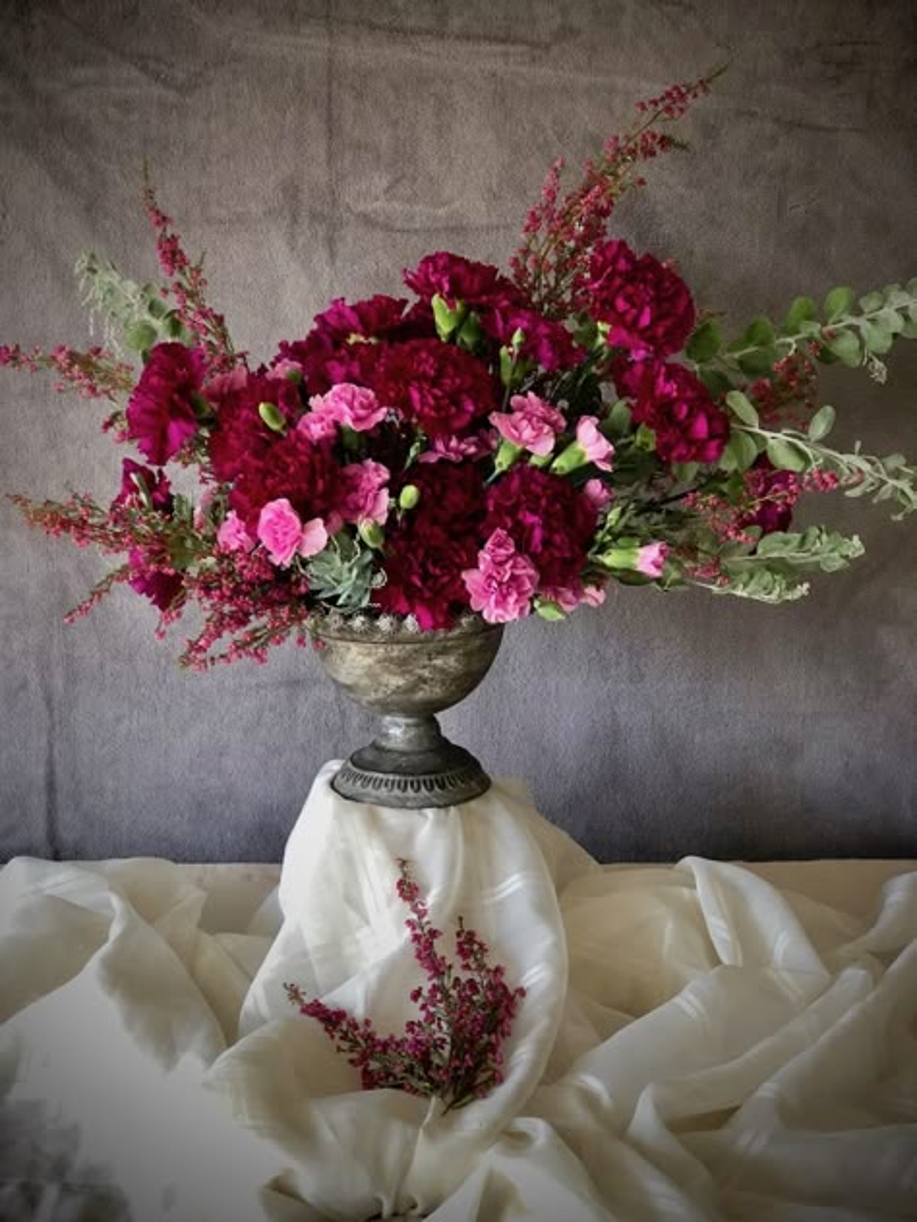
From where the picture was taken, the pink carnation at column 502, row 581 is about 108.7 cm away.
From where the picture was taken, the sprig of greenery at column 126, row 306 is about 122.2 cm away.
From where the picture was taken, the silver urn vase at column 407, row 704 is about 120.1 cm away.
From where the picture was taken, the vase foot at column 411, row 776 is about 121.1 cm away.
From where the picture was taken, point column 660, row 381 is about 109.9 cm away.
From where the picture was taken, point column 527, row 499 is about 108.7 cm away.
